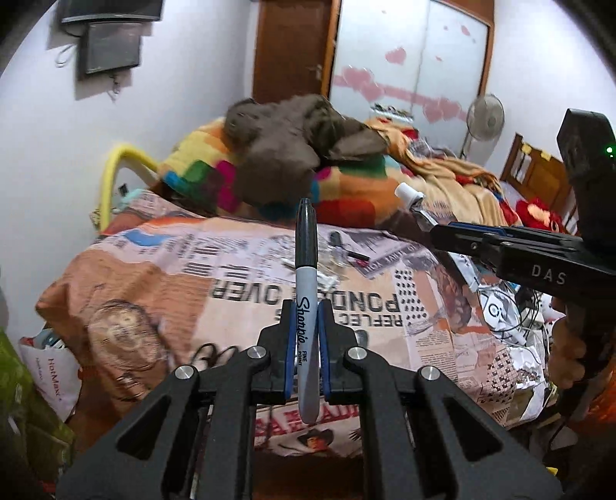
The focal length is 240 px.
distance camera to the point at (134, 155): 39.8 inches
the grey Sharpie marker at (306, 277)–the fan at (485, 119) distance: 79.1 inches
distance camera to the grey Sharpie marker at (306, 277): 5.1 inches
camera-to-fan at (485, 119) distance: 48.3 inches
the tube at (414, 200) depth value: 6.3 inches
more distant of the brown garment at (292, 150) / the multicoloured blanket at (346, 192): the multicoloured blanket
